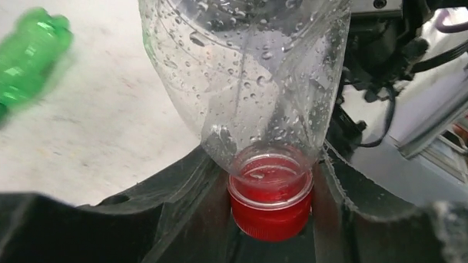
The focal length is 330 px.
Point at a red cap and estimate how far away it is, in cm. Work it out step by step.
Location: (270, 188)
Opposite edges: (230, 198), (310, 198)
Span in pixels = 310 - 230 = 80 px
Actual span ≈ 2.5 cm
Depth = focal length × actual span / span in pixels = 330 × 2.5 / 80 = 10.3 cm
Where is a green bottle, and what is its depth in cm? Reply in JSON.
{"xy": [19, 62], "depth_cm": 36.3}
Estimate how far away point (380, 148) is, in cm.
73.7
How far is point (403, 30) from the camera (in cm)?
25.5
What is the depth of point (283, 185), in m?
0.097
